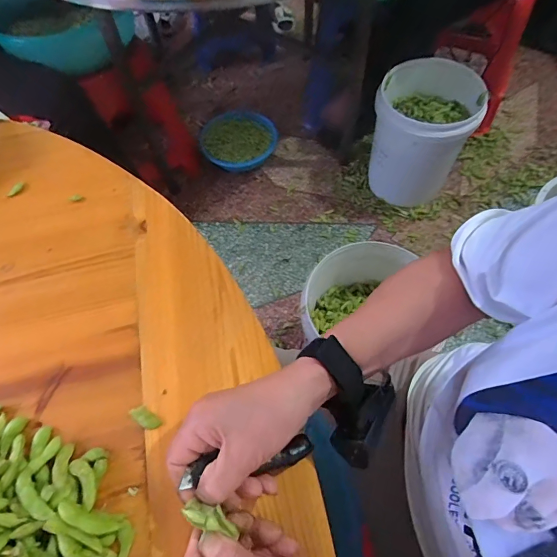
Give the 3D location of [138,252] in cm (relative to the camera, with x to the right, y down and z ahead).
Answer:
(-15.6, -2.9, 44.3)

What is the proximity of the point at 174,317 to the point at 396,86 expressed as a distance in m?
1.331

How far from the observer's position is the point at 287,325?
1202mm

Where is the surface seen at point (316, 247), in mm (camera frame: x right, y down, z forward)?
(130, -106, 1346)

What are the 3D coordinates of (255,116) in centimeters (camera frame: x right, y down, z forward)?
(-9.1, -64.5, 158.5)

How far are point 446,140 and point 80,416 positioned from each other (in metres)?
1.205

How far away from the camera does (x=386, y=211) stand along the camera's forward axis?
4.717 ft

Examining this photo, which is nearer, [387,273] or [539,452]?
[539,452]

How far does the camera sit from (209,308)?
1.347 ft

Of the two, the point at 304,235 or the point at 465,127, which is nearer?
the point at 465,127

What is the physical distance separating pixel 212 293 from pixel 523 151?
178.8 centimetres

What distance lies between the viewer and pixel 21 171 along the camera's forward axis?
1.675 feet

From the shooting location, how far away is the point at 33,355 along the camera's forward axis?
39.0cm

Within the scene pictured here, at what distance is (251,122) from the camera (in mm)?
1534

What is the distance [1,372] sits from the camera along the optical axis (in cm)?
38.4

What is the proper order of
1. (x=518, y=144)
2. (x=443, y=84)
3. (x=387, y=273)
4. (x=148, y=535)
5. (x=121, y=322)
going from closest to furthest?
(x=148, y=535) → (x=121, y=322) → (x=387, y=273) → (x=443, y=84) → (x=518, y=144)

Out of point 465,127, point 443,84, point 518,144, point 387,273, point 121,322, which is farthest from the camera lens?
point 518,144

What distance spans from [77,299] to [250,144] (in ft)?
3.851

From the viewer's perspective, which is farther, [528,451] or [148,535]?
[148,535]

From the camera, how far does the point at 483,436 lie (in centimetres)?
30.4

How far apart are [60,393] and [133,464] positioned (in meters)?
0.100

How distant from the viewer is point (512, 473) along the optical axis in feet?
0.947

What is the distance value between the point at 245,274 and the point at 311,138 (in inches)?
26.11
